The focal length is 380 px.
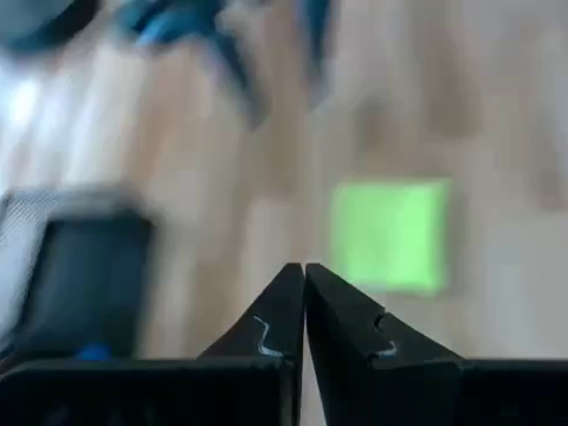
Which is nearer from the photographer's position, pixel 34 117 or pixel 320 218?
pixel 320 218

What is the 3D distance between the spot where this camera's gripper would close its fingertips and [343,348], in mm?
39

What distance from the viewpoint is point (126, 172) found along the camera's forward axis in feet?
1.120

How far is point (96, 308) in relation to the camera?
0.962ft

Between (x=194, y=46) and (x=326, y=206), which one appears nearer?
(x=326, y=206)

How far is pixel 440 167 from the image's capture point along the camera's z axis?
0.953 ft

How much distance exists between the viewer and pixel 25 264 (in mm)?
322

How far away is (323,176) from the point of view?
12.01 inches

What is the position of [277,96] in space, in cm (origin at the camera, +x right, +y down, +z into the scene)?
(-0.6, -10.4, 34.3)

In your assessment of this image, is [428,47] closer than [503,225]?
No

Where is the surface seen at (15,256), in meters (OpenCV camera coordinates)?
(-0.235, 0.038, 0.327)

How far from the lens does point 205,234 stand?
304 mm

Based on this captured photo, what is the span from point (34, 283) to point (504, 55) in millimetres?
433

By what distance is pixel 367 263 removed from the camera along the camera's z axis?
27.1 centimetres

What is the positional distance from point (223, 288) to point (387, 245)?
124 millimetres

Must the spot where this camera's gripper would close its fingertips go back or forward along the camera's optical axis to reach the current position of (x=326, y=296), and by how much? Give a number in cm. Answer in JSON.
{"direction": "back", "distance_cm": 2.7}

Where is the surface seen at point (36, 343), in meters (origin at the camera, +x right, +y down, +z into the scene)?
(-0.193, 0.102, 0.290)

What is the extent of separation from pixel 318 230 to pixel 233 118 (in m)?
0.131

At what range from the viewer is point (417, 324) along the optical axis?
0.826ft

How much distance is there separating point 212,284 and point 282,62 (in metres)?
0.213

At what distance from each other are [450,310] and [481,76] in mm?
193

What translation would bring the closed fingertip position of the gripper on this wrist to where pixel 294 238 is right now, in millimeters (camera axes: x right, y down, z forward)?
(0, -1, 180)

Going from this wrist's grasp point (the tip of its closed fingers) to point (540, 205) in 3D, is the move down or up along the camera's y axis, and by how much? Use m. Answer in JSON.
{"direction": "up", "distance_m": 0.025}

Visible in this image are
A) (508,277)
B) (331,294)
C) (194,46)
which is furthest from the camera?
(194,46)

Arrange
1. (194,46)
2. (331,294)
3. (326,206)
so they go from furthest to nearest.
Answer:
(194,46), (326,206), (331,294)

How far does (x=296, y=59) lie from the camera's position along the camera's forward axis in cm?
35.6

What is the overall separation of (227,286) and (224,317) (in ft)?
0.074
